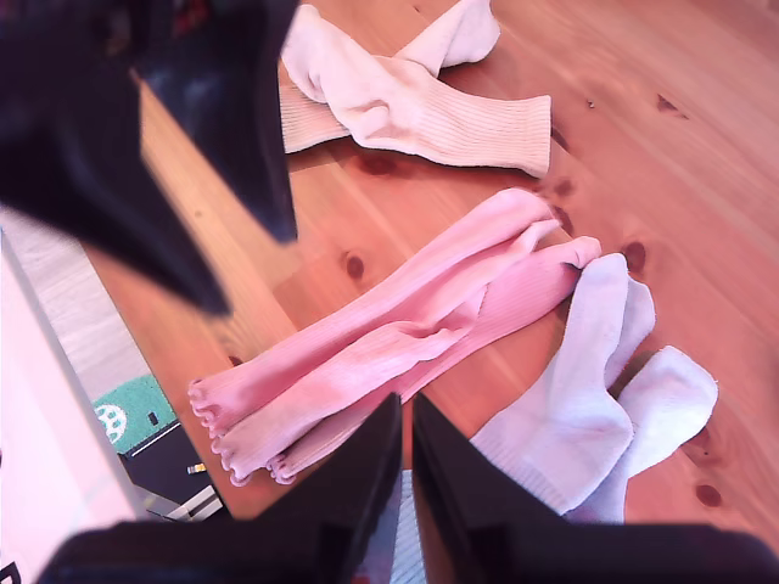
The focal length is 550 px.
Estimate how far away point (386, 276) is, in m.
0.364
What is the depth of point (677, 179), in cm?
39.0
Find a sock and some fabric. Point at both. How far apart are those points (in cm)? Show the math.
Sock: at (670, 400), depth ≈ 29.5 cm
Fabric: at (276, 413), depth ≈ 30.0 cm
Offset in the image plane ≈ 21.1 cm
Depth offset = 30.0 − 29.5 = 0.5 cm
Total distance = √(offset in the image plane² + depth offset²) = √(21.1² + 0.5²) = 21.1 cm
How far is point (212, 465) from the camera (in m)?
0.316
